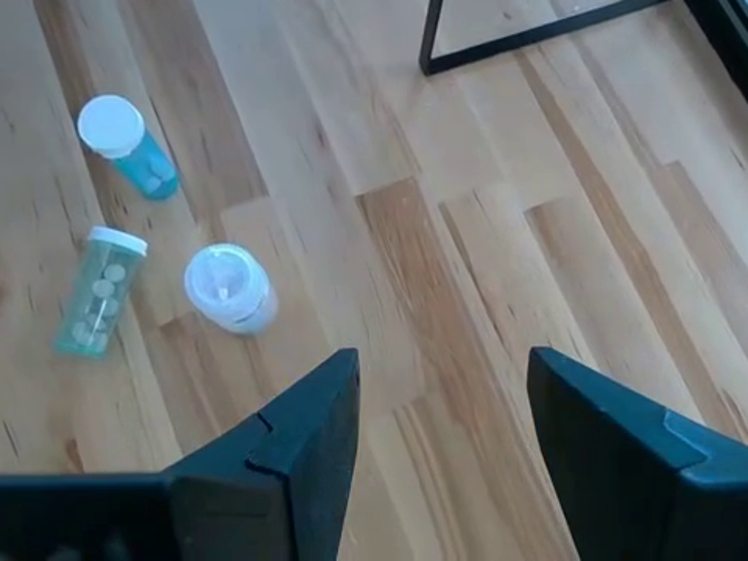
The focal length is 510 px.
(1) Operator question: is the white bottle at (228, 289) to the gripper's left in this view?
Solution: yes
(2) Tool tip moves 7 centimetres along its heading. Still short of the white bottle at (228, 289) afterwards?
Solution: yes
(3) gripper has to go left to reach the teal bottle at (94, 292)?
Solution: yes
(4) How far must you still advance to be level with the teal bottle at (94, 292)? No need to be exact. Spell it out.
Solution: fourteen centimetres
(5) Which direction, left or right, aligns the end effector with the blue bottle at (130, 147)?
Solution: left
